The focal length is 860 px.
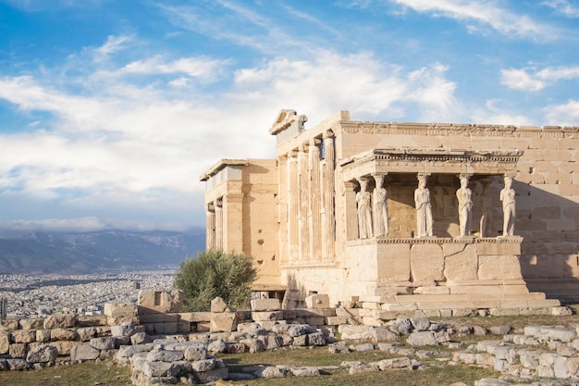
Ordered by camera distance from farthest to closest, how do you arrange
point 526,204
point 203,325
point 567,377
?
1. point 526,204
2. point 203,325
3. point 567,377

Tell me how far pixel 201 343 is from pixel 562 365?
523 centimetres

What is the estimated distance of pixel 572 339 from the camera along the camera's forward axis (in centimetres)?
1299

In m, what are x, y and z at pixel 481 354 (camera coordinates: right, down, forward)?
(2.95, 2.47, 13.26)

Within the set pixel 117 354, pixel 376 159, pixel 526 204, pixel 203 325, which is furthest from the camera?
pixel 526 204

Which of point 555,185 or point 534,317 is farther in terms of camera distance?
point 555,185

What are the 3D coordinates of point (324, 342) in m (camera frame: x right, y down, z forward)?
(0.66, 2.84, 16.48)

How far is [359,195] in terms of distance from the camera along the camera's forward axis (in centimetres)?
2234

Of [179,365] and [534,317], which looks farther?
[534,317]

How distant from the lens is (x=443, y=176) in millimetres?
23344

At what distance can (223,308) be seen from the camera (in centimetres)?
1827

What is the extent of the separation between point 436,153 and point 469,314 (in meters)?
4.22

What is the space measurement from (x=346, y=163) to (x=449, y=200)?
9.90 ft

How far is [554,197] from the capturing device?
26.3 meters

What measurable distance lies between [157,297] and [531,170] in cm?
1325

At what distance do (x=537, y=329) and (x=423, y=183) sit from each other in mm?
7617

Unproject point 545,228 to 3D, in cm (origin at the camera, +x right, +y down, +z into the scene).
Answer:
(773, 106, 2611)

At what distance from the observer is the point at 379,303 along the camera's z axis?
65.1 feet

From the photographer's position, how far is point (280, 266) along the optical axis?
31531 mm

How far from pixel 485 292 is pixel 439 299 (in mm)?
1328

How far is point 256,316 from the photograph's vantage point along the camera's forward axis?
18234 millimetres

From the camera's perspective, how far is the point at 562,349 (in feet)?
37.9

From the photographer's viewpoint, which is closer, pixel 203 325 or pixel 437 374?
pixel 437 374
